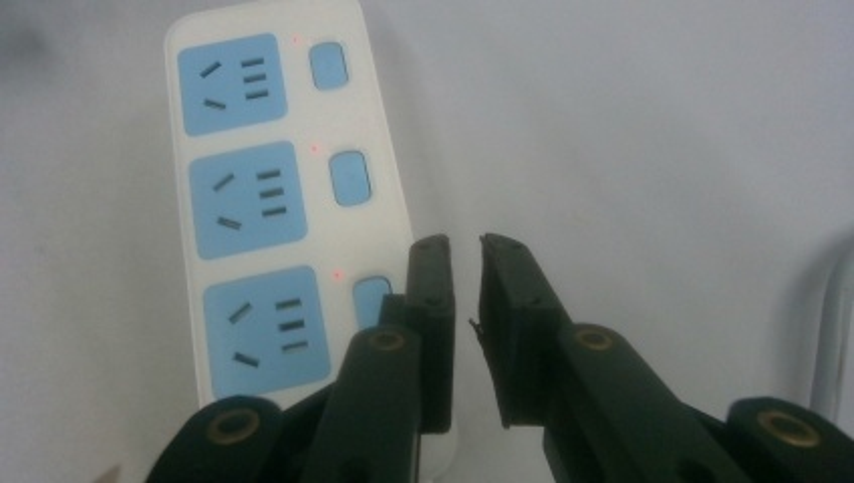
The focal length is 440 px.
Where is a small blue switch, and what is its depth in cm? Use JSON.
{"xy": [347, 168], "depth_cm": 14.1}
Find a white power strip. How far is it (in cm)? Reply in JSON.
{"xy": [297, 232], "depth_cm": 13.6}
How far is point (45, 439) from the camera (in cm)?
14.8
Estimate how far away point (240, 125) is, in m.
0.143
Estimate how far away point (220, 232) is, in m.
0.135
